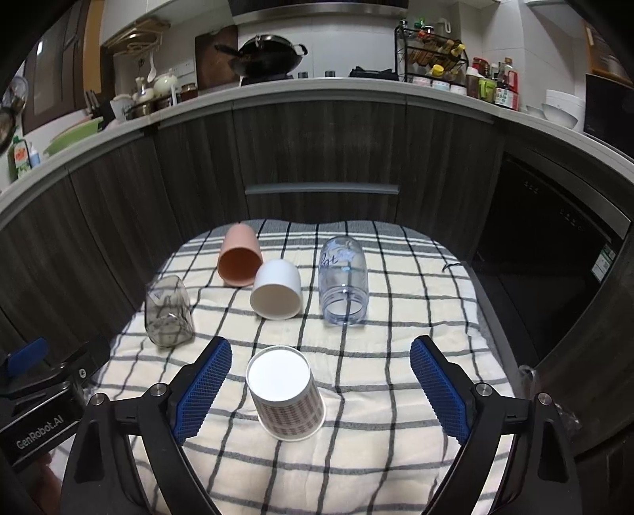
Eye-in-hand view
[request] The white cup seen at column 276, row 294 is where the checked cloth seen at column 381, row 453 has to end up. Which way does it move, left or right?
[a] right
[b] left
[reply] b
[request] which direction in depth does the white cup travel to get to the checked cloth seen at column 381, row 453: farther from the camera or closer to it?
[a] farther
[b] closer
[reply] b
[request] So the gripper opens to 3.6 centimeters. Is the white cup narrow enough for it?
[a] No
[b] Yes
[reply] a
